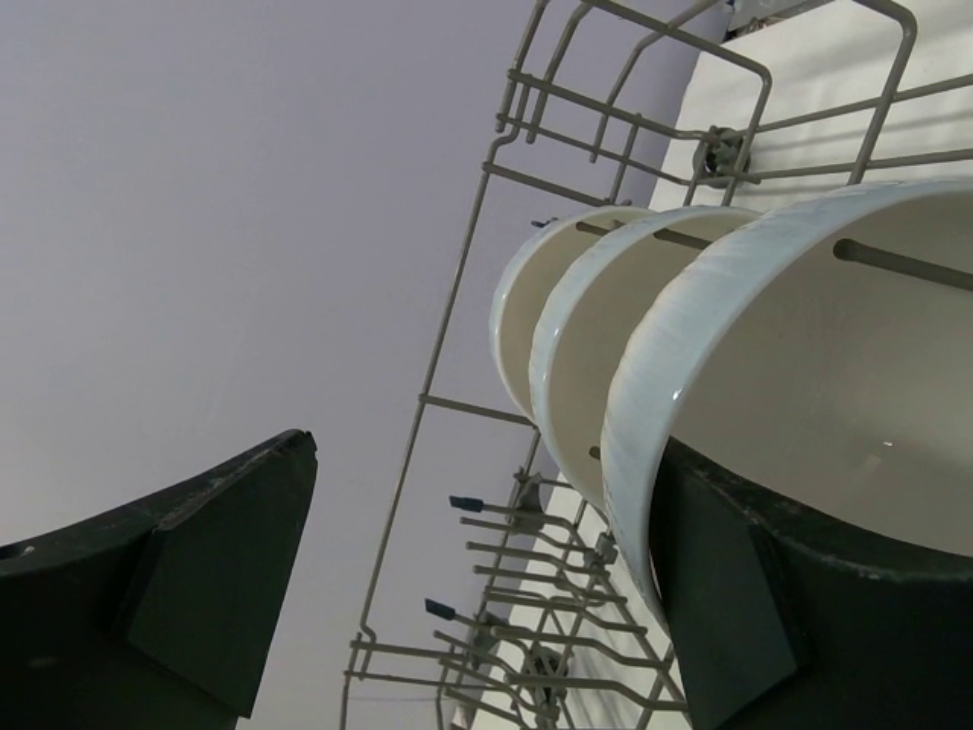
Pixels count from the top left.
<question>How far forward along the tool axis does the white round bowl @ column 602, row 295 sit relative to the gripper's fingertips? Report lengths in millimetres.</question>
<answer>65 millimetres in the pointing direction.</answer>
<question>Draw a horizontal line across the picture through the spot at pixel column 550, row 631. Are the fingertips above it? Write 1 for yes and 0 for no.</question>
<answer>1.</answer>
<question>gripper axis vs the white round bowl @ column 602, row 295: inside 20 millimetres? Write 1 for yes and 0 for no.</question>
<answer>0</answer>
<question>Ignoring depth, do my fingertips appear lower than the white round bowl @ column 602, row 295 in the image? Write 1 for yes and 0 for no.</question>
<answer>1.</answer>
